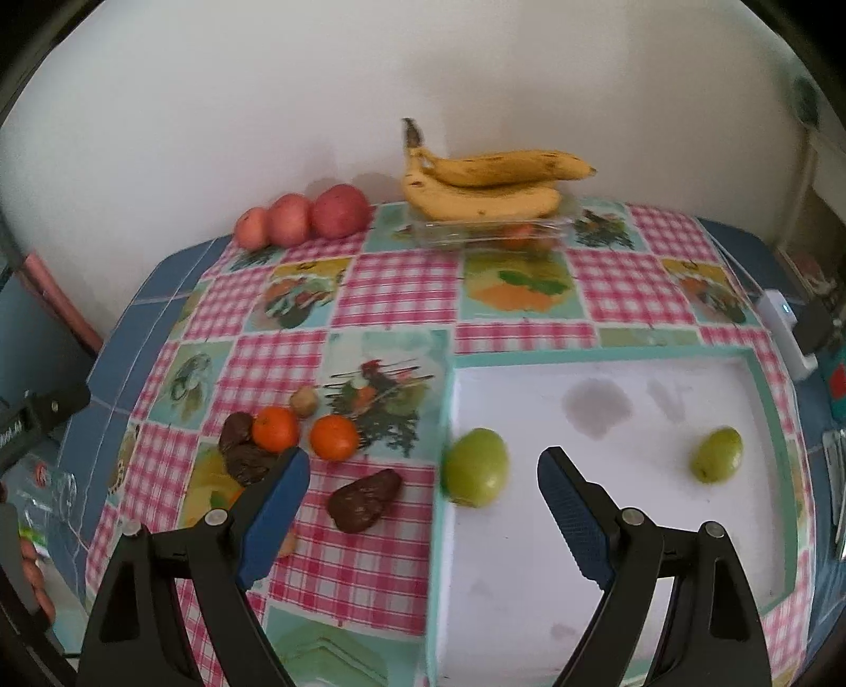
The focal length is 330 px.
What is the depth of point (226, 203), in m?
0.468
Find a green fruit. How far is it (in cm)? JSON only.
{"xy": [477, 458], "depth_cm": 18.5}
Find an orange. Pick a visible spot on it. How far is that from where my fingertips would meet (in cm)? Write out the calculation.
Where the fingertips would meet: at (424, 452), depth ≈ 12.9 cm
Orange: at (333, 437), depth ≈ 22.0 cm
Ahead = object depth - fingertip depth = 22.0 - 12.9 = 9.1 cm
Right of the fingertips ≈ -6.4 cm
Down from the fingertips ≈ 1.6 cm
Straight-line distance = sqrt(ahead^2 + right^2 + down^2) = sqrt(9.1^2 + (-6.4)^2 + 1.6^2) = 11.2 cm
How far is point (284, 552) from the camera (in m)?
0.186
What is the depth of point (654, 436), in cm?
19.7
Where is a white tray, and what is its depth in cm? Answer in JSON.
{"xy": [512, 604], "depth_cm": 15.7}
